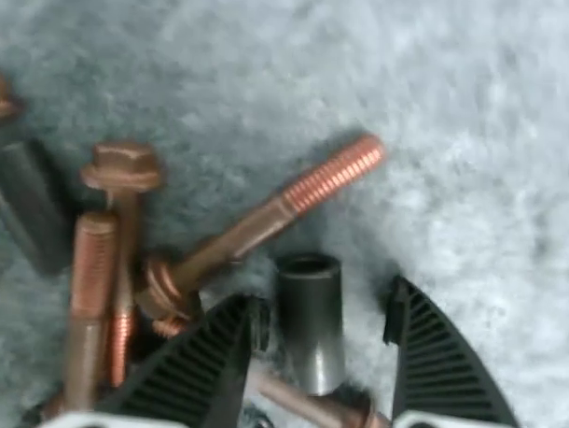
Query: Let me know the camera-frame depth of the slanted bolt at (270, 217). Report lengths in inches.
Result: 4.6 in
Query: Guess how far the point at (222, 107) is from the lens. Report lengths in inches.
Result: 4.6 in
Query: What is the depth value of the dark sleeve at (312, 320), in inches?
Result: 4.4 in
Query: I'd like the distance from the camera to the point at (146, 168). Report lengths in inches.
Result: 4.6 in
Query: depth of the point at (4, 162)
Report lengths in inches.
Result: 4.4 in
